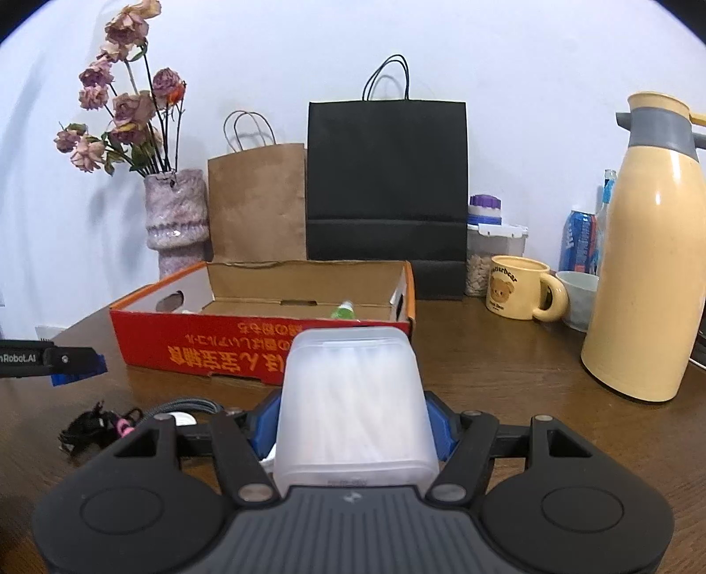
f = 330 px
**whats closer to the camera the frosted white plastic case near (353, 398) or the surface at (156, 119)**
the frosted white plastic case near (353, 398)

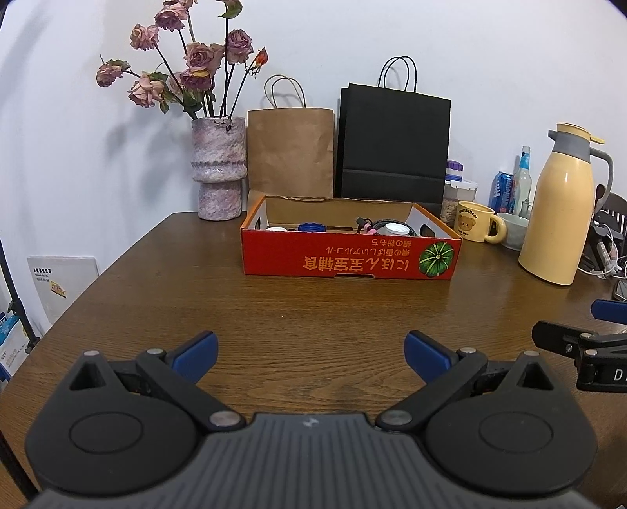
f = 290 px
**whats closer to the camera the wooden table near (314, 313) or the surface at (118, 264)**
the wooden table near (314, 313)

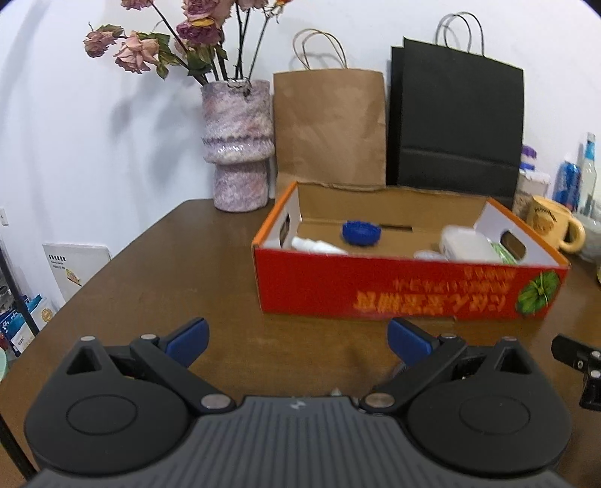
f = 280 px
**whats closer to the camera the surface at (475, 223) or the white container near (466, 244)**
the white container near (466, 244)

